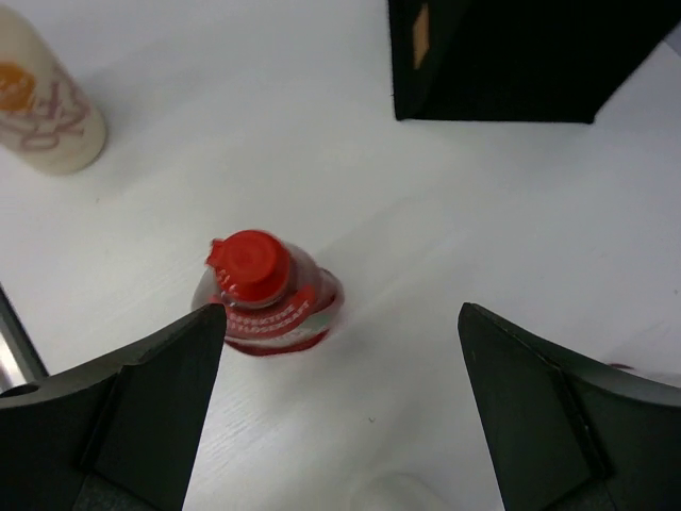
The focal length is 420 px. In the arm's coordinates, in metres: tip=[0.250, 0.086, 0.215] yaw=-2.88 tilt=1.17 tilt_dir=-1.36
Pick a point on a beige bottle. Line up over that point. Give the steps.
Beige bottle: at (44, 106)
Spot straight below the gripper: (315, 355)
Error right in the picture ≈ -0.200 m
Error up in the picture ≈ 0.168 m
Picture right, in the arm's axes = (cos(yaw), sin(yaw)) = (cos(-2.88), sin(-2.88)) = (-0.966, -0.259)
Picture up, in the arm's axes = (-sin(yaw), cos(yaw)) = (0.259, -0.966)
Move = error right × picture right + error up × picture up = -0.200 × (-0.966, -0.259) + 0.168 × (0.259, -0.966) = (0.237, -0.110) m
New position = tip + move = (0.250, 0.086) + (0.237, -0.110) = (0.487, -0.024) m
Length of the move = √(0.237² + (-0.110)²) = 0.261 m
Lined up to begin with (within 0.02 m)? 0.261 ≥ 0.02, so no
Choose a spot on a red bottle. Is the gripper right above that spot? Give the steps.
Red bottle: at (265, 293)
Spot straight below the gripper: (315, 355)
Error right in the picture ≈ -0.027 m
Error up in the picture ≈ 0.010 m
Picture right, in the arm's axes = (cos(yaw), sin(yaw)) = (cos(-2.88), sin(-2.88)) = (-0.966, -0.259)
Picture up, in the arm's axes = (-sin(yaw), cos(yaw)) = (0.259, -0.966)
Move = error right × picture right + error up × picture up = -0.027 × (-0.966, -0.259) + 0.010 × (0.259, -0.966) = (0.029, -0.003) m
New position = tip + move = (0.250, 0.086) + (0.029, -0.003) = (0.279, 0.083) m
Length of the move = √(0.029² + (-0.003)²) = 0.029 m
Lined up (within 0.02 m)? 0.029 ≥ 0.02, so no
